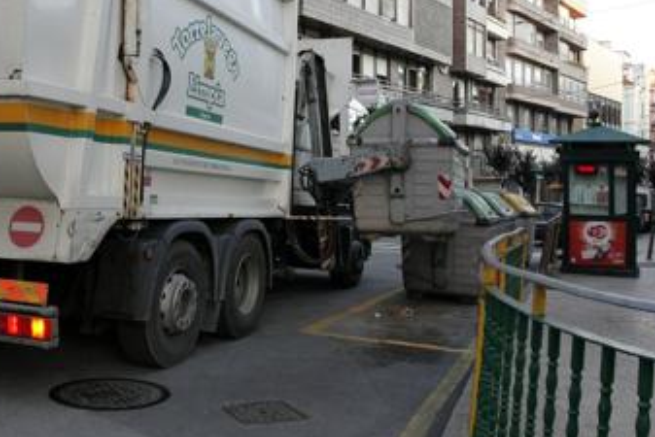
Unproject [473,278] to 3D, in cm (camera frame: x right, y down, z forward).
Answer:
(196, 80, 1107)

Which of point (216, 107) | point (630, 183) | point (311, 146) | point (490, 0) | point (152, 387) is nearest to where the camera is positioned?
point (152, 387)

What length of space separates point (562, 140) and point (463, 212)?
4.93m

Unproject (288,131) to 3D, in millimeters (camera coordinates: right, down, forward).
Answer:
(-455, -1024, 9358)

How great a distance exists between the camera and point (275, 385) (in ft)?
21.3

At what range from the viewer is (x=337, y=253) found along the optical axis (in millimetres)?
11456

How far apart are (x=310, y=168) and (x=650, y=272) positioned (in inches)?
369

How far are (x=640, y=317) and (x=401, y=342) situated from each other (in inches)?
129

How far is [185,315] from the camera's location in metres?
6.83

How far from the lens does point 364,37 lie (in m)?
34.2

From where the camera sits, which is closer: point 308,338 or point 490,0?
point 308,338

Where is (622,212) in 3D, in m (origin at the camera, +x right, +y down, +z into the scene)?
(5.35, -0.13, 14.89)

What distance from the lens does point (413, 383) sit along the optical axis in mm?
6789

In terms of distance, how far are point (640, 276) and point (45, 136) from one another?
13.1 m

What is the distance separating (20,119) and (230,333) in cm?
362

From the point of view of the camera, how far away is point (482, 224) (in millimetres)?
11016

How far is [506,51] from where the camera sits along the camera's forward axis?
55681mm

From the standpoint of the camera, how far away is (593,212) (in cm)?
1508

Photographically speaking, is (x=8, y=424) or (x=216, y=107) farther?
(x=216, y=107)

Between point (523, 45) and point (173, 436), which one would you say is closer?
point (173, 436)

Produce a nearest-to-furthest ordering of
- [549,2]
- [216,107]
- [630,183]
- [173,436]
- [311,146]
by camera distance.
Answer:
[173,436] → [216,107] → [311,146] → [630,183] → [549,2]

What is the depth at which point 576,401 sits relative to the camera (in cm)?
322

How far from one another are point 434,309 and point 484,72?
41.3m
